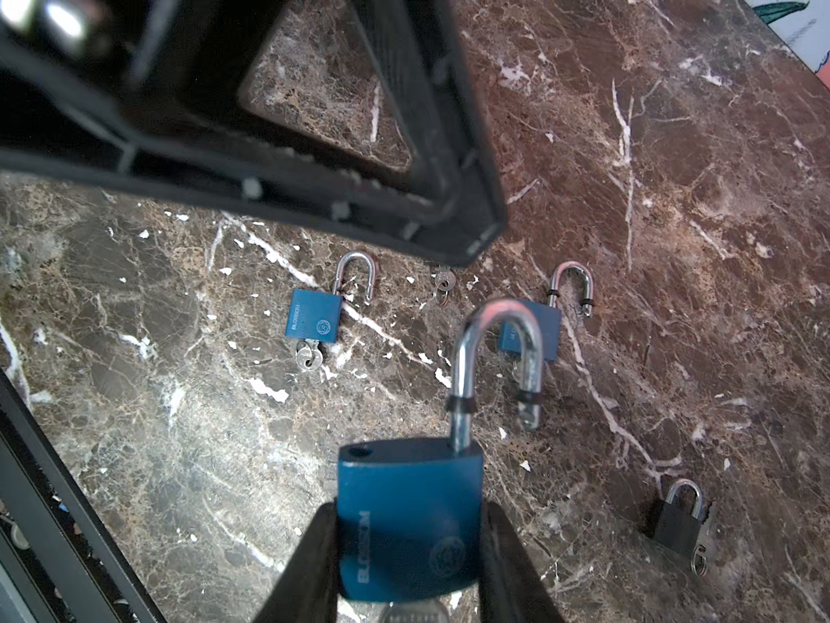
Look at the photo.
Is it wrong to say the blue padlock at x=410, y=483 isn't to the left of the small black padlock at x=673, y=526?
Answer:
yes
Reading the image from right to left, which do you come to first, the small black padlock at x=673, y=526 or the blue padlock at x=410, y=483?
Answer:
the small black padlock
